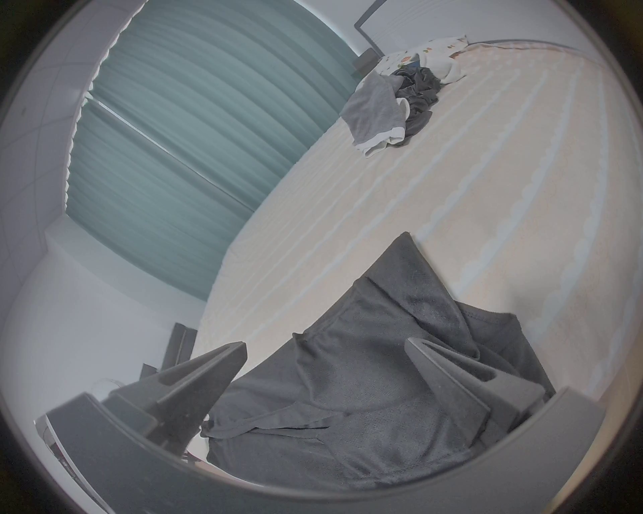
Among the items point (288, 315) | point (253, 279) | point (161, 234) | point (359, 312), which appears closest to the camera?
point (359, 312)

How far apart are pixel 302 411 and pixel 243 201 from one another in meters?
1.73

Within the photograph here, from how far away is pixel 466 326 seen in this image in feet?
0.33

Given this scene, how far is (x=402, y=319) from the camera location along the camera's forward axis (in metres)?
0.14

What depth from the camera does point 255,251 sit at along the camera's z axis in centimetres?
67.4

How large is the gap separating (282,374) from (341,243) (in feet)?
0.73

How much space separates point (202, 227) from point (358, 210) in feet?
6.14

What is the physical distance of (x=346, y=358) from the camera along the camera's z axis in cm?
16.0

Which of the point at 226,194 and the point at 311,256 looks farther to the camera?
the point at 226,194

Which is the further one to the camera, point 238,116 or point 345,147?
point 238,116

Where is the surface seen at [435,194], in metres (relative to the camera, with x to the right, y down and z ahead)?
(0.151, -0.083, 0.196)

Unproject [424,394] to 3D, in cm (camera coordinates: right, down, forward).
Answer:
(7.7, 10.1, 9.6)

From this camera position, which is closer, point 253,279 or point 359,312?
point 359,312

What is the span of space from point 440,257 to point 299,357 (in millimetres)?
200

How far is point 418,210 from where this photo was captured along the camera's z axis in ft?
0.68

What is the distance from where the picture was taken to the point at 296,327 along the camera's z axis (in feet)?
0.88

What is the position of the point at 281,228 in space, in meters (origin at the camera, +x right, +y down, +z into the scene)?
(-0.136, -0.100, 0.580)

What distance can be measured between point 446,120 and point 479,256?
0.30 m

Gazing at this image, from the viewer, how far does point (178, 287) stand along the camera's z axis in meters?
1.97

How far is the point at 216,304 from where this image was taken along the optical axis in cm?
77.5

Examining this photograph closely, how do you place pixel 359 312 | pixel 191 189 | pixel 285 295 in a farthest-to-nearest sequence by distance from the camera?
1. pixel 191 189
2. pixel 285 295
3. pixel 359 312

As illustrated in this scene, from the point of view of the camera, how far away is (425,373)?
6.8 centimetres

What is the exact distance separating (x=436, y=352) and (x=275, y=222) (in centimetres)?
68.9
